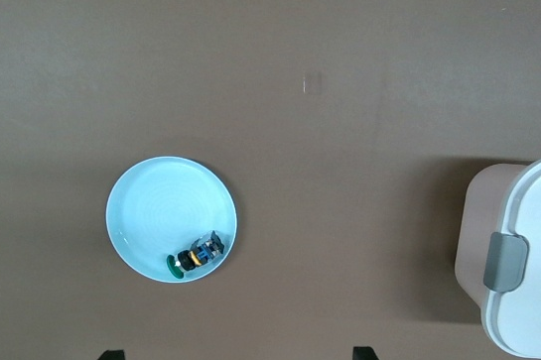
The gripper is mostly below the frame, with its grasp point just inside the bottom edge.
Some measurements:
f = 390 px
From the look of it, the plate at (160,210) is 563mm from the camera.
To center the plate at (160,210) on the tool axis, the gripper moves 145mm to the left and 27mm up.
